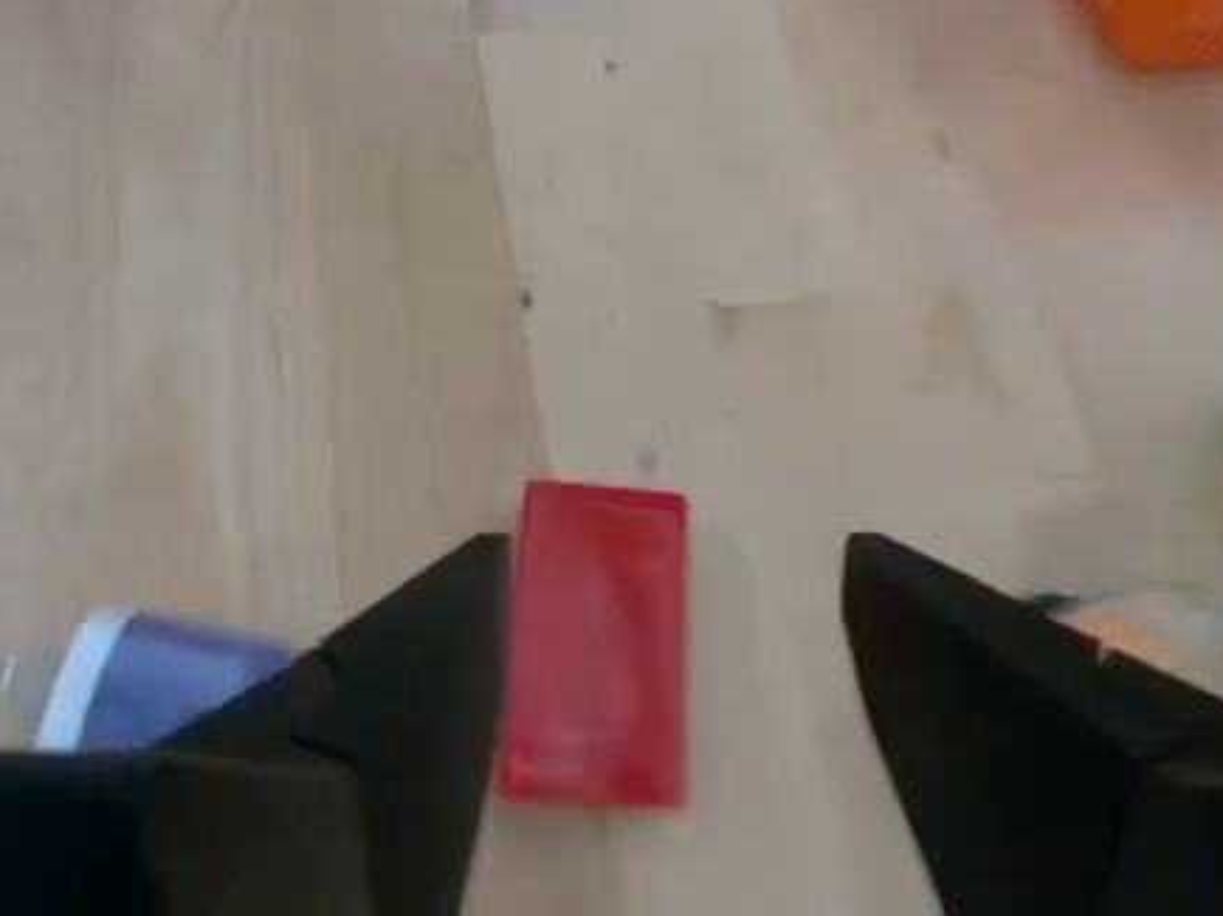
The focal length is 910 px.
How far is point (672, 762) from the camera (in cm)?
15.6
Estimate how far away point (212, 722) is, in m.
0.062
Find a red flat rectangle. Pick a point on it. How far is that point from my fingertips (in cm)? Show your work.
Where the fingertips would meet: at (674, 571), depth ~ 10.9 cm
Red flat rectangle: at (598, 641), depth ~ 16.2 cm
Ahead = object depth - fingertip depth = 16.2 - 10.9 = 5.3 cm
Right of the fingertips ~ -0.8 cm
Down from the fingertips ~ 2.2 cm
Distance = sqrt(ahead**2 + right**2 + down**2) = sqrt(5.3**2 + (-0.8)**2 + 2.2**2) = 5.8 cm
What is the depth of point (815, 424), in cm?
21.0
